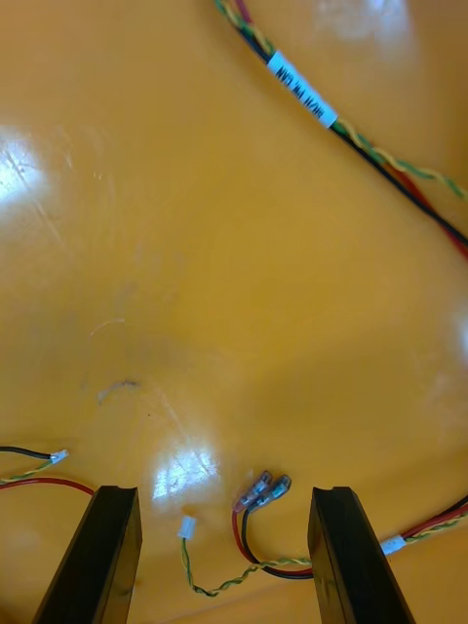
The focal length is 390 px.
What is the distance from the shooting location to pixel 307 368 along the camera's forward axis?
0.14 m

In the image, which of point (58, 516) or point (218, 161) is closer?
point (218, 161)

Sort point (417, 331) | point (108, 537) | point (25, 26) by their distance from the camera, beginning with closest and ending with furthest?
point (108, 537)
point (25, 26)
point (417, 331)

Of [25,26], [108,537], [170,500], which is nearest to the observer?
[108,537]

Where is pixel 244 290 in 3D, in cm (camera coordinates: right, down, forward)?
(0.6, -0.7, 12.9)

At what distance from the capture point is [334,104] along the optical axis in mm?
109

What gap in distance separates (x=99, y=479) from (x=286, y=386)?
8.6cm

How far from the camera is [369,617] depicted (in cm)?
6.6

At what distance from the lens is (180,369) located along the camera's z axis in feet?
0.46

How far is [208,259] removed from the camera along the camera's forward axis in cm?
12.6

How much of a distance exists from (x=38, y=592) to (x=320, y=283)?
0.639 feet

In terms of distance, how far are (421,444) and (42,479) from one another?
6.05 inches

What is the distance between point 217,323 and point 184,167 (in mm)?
52

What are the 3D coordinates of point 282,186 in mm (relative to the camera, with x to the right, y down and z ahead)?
(17, -38, 118)

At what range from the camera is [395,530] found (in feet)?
0.54

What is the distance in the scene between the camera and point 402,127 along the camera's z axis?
0.11 m

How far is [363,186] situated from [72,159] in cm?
8.9

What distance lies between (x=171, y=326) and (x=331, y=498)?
0.07 metres

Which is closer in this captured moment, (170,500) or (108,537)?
(108,537)

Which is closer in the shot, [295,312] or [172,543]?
[295,312]

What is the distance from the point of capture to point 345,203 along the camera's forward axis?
0.12 m

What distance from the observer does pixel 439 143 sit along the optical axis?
11.3 centimetres

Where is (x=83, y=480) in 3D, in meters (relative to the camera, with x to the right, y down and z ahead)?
(-0.059, 0.070, 0.158)
